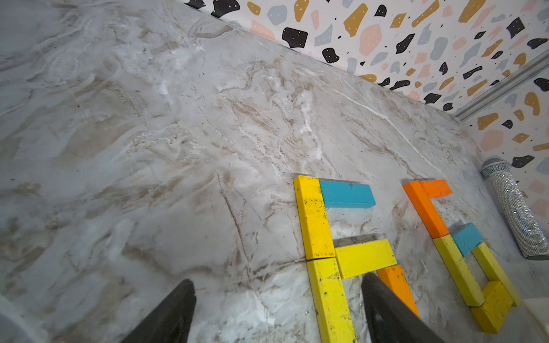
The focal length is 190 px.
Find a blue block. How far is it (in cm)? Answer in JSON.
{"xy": [342, 194], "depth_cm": 25.0}
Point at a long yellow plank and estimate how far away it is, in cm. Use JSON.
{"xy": [336, 327], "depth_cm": 17.3}
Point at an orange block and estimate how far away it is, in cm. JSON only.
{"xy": [435, 225], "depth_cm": 30.3}
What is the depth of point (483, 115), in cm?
63.2
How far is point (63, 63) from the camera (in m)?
0.20
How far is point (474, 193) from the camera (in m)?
0.44
